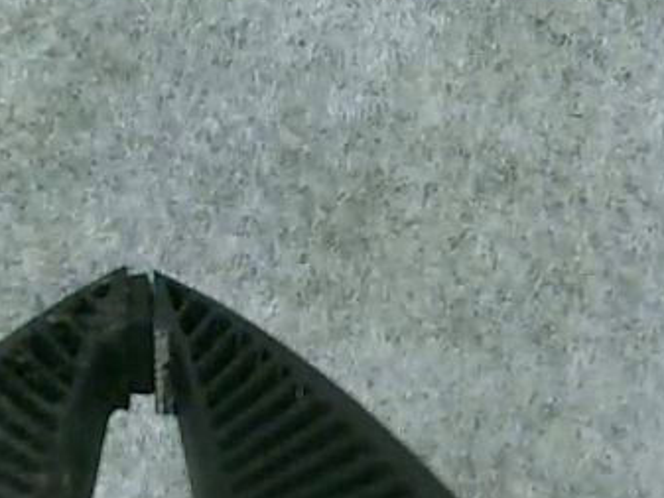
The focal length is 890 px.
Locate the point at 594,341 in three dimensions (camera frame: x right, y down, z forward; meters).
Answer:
(0.059, 0.021, 0.218)

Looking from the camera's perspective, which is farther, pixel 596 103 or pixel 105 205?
pixel 596 103

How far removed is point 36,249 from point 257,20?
0.065m

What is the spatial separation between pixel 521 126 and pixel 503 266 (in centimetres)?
3.2

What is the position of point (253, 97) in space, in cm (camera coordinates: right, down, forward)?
(-1.6, -3.2, 18.4)

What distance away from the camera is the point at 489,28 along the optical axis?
0.667 feet

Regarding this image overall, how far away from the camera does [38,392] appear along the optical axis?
105 millimetres

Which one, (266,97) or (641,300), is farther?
(641,300)

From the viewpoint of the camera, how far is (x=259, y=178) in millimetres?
186

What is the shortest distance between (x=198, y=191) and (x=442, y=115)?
0.058 metres

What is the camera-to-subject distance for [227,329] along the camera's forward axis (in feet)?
0.400

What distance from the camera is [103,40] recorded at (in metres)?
0.171

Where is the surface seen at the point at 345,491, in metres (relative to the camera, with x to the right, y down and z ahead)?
(0.001, 0.024, 0.094)

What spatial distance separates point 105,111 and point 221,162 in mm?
26

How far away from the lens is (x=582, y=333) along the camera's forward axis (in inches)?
8.54

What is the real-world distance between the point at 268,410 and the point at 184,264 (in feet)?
0.267

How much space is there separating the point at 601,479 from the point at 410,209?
0.255 feet

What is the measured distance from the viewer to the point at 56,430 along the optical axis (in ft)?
0.324

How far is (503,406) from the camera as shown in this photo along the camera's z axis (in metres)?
0.210

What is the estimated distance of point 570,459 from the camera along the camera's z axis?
0.217 m
